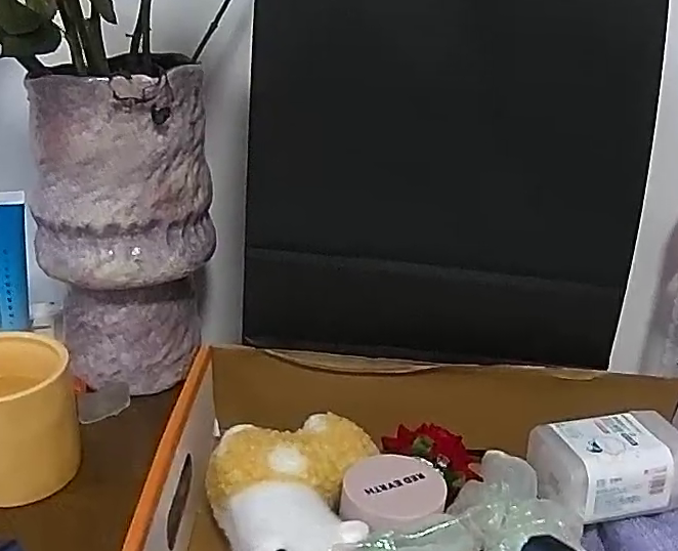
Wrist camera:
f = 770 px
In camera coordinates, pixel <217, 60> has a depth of 562 millimeters.
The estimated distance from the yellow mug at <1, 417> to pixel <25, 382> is 78 millimeters.
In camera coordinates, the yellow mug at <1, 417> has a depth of 398 millimeters.
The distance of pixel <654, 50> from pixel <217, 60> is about 315 millimeters.
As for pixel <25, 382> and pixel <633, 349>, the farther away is pixel <633, 349>.
